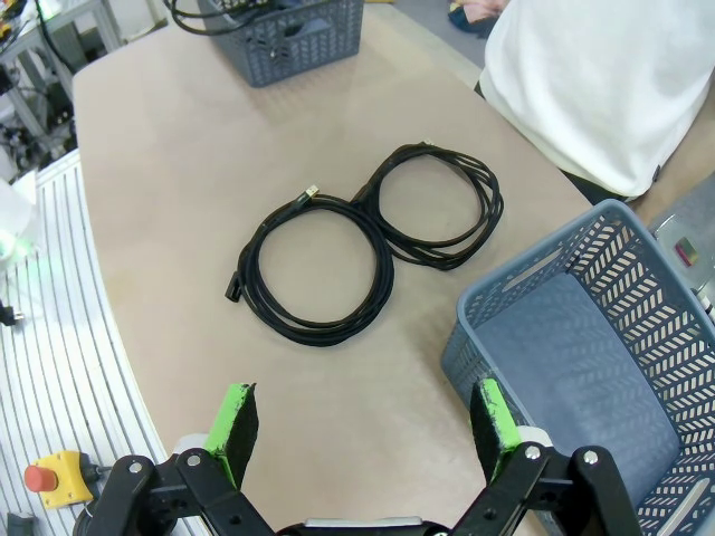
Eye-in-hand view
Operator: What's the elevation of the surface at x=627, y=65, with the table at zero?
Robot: 18.4 centimeters.
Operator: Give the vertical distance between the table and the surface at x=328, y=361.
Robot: 0.0 centimeters.
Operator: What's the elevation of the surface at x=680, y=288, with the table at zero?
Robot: 12.3 centimeters.
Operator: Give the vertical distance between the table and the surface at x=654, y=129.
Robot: 13.3 centimeters.
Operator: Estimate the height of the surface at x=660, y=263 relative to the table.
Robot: 12.0 centimeters.
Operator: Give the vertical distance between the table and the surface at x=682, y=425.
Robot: 1.9 centimeters.
